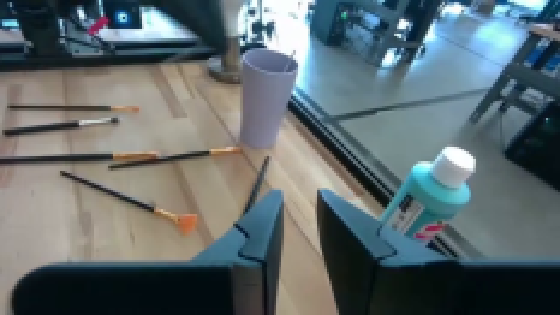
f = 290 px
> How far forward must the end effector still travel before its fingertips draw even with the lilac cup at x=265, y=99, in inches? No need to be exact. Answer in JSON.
{"result_in": 11}
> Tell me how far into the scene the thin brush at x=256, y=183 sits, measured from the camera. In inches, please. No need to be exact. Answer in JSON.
{"result_in": 15}
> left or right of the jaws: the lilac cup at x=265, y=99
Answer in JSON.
{"result": "left"}
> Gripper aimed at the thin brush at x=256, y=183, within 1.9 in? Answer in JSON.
{"result": false}
